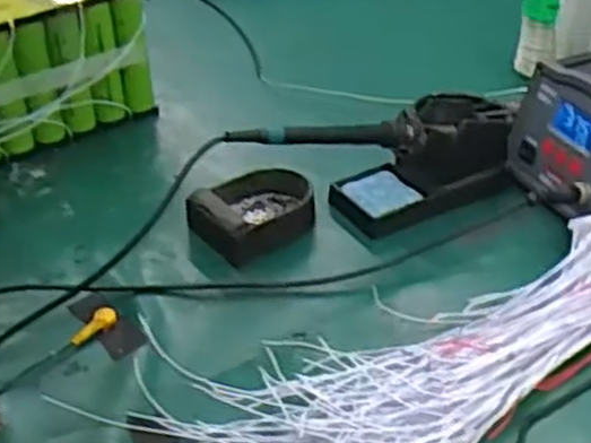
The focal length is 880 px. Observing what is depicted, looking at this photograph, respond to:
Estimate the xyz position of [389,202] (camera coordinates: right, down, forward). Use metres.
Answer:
(0.079, -0.015, 0.752)

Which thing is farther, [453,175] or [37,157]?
[37,157]

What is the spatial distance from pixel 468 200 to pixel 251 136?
21.9cm

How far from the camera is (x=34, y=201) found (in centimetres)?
80.7

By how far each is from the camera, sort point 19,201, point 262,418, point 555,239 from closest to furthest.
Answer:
point 262,418
point 555,239
point 19,201

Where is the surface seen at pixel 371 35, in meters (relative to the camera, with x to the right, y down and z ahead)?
(0.094, -0.232, 1.122)

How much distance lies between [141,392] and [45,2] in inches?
15.71

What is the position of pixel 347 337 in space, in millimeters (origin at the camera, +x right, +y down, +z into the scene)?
(39, 86, 659)

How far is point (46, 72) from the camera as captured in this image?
854mm

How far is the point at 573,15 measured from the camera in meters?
0.784

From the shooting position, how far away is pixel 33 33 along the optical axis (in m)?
0.832

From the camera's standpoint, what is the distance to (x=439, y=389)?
22.77 inches

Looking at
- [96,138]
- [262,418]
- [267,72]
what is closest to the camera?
[262,418]

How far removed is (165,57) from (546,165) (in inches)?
18.96

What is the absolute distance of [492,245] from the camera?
731 millimetres

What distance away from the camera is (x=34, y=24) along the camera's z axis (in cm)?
82.8

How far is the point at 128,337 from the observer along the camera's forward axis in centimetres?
65.7

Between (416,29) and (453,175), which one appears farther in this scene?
(416,29)

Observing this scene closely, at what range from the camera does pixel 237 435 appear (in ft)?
1.825

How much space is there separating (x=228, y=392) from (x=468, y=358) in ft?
0.534

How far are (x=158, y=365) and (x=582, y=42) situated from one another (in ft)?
1.505

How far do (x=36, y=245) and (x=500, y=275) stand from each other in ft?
1.252

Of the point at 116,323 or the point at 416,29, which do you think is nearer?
the point at 116,323
